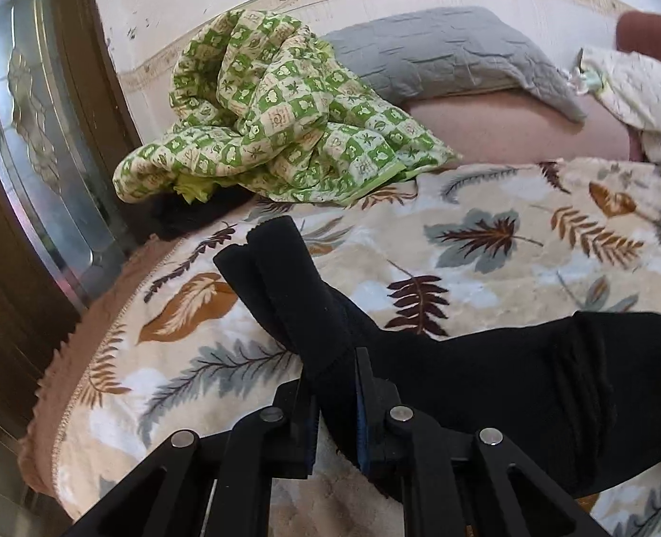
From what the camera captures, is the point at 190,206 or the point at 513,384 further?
the point at 190,206

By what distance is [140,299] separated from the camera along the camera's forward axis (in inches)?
15.40

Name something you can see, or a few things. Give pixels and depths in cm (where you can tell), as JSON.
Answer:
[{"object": "grey pillow", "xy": [444, 58], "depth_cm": 44.0}, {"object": "cream cloth", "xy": [646, 87]}, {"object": "glass panel", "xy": [30, 135]}, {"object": "crumpled green checked quilt", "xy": [273, 112], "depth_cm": 39.5}, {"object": "black pants", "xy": [540, 378], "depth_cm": 14.6}]

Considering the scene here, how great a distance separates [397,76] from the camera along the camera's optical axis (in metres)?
0.486

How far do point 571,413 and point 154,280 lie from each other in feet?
1.794

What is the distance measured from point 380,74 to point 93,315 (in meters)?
0.705

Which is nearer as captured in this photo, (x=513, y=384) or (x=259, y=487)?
(x=259, y=487)

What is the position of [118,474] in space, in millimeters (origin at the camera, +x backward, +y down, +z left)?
(-166, 188, 199)

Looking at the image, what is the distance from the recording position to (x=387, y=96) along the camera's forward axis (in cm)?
52.2

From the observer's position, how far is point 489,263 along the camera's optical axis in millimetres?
291

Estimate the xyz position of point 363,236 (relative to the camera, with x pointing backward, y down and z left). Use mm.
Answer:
(-332, -36, -37)

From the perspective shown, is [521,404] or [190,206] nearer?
[521,404]

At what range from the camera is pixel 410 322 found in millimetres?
252

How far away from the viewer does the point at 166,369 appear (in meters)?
0.265

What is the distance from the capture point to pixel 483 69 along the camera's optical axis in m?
0.427

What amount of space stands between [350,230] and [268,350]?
0.583ft

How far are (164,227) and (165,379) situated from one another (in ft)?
1.275

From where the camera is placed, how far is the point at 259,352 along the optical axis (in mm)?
262
